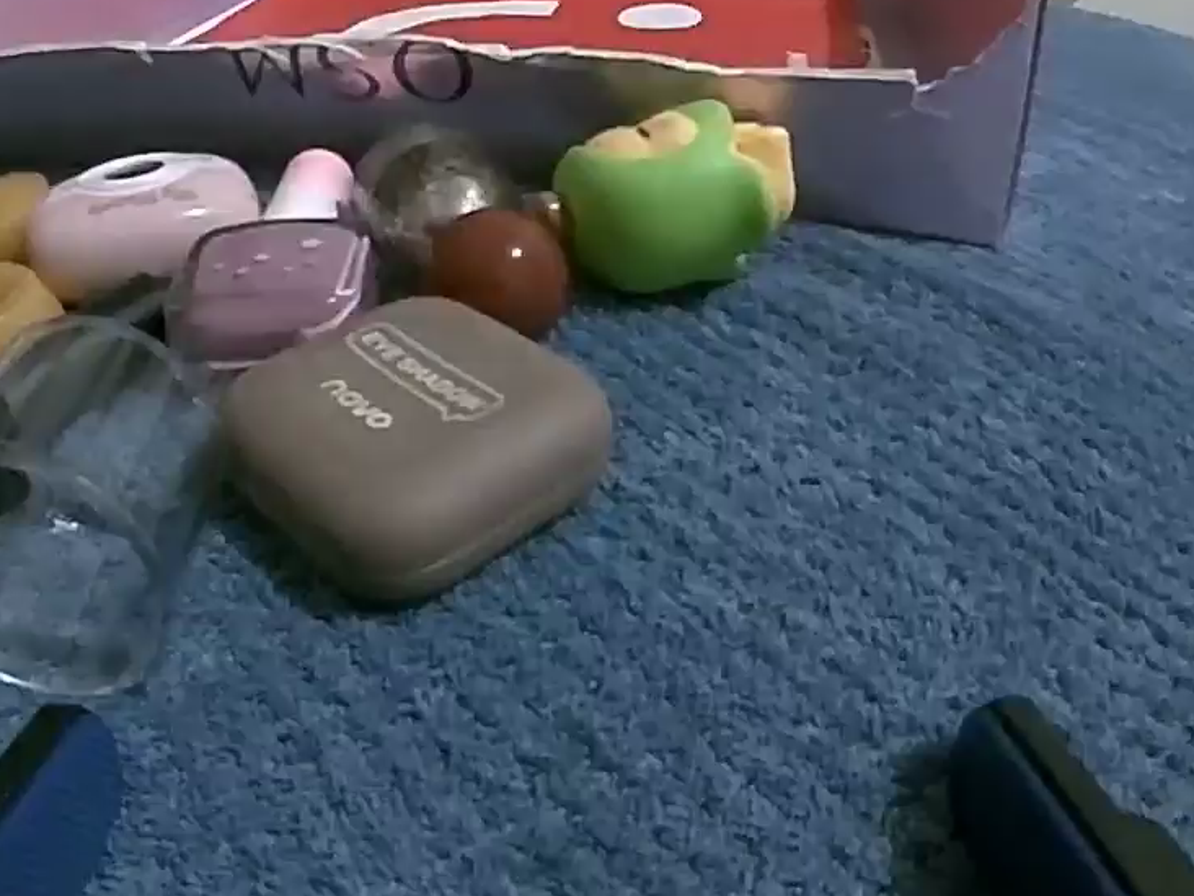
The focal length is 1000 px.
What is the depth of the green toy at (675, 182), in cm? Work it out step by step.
Physical size ≈ 3.5 cm
Endpoints: (659, 111), (700, 286)
Size in the image = √((700 − 659)² + (286 − 111)²) = 180 px
Distance = focal length × physical size / size in the image = 1000 × 3.5 / 180 = 19.4 cm
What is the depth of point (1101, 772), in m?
0.108
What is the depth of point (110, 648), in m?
0.127
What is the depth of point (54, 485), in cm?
12.6
